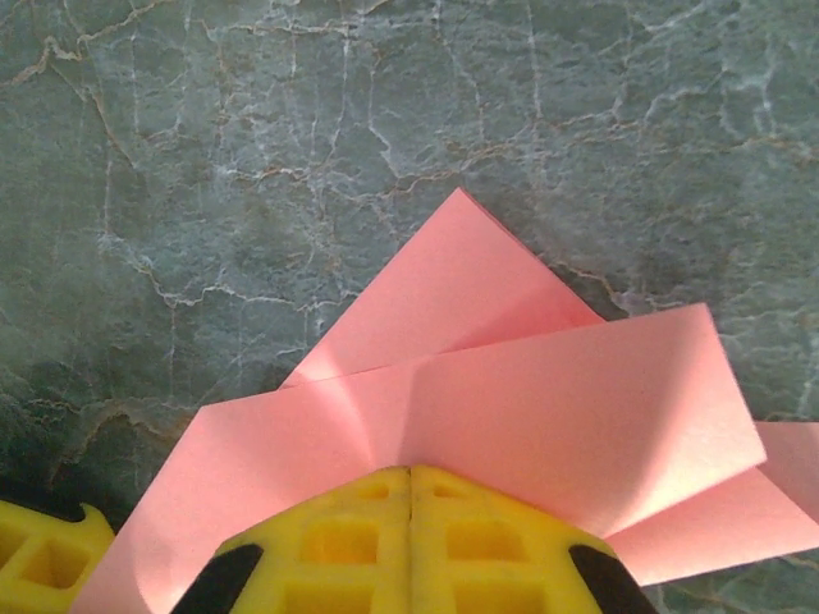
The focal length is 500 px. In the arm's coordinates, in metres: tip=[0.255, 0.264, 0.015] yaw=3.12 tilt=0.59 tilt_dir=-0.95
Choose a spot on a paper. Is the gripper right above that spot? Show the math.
Paper: at (607, 425)
Where the gripper would land: (419, 488)
Error right in the image ≈ 0.034 m
Error up in the image ≈ 0.018 m
Image right, in the arm's axes = (cos(yaw), sin(yaw)) = (cos(3.12), sin(3.12)) = (-1.000, 0.022)
Image up, in the arm's axes = (-sin(yaw), cos(yaw)) = (-0.022, -1.000)
Move = error right * image right + error up * image up = 0.034 * (-1.000, 0.022) + 0.018 * (-0.022, -1.000) = (-0.034, -0.017) m
Goal = tip + move = (0.255, 0.264) + (-0.034, -0.017) = (0.221, 0.247) m
Length of the move = sqrt((-0.034)^2 + (-0.017)^2) = 0.038 m
Lined up (within 0.02 m)? 0.038 >= 0.02, so no
